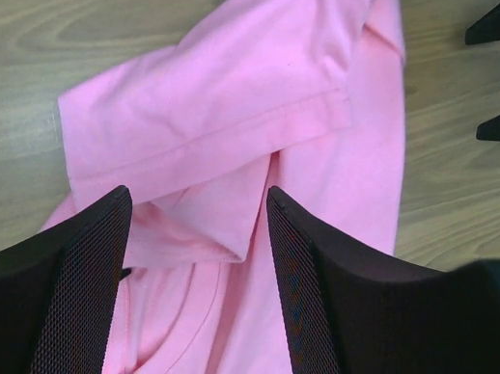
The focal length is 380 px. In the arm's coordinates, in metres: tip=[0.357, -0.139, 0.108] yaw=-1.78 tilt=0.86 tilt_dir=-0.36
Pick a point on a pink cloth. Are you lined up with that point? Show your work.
Pink cloth: at (280, 93)
Going straight down, the gripper lands at: (182, 177)
Gap right in the picture ≈ 0.057 m
Gap up in the picture ≈ 0.047 m
Picture right, in the arm's axes = (cos(yaw), sin(yaw)) = (cos(-1.78), sin(-1.78)) = (-0.208, -0.978)
Picture up, in the arm's axes = (-sin(yaw), cos(yaw)) = (0.978, -0.208)
Move = gap right · picture right + gap up · picture up = 0.057 · (-0.208, -0.978) + 0.047 · (0.978, -0.208) = (0.034, -0.066) m
Goal = tip + move = (0.357, -0.139) + (0.034, -0.066) = (0.391, -0.205) m
Length of the move = √(0.034² + (-0.066)²) = 0.074 m
Lined up (within 0.02 m)? 0.074 ≥ 0.02, so no
